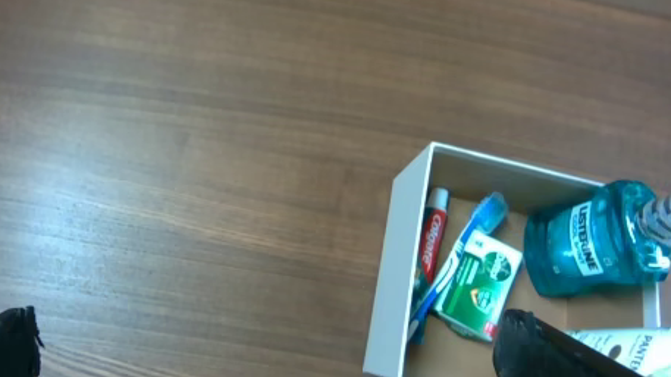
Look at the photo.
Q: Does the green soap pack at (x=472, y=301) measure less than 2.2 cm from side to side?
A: Nope.
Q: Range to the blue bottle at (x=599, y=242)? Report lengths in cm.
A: Close to 36.3 cm.
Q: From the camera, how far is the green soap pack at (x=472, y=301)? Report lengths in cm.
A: Around 41.7 cm.
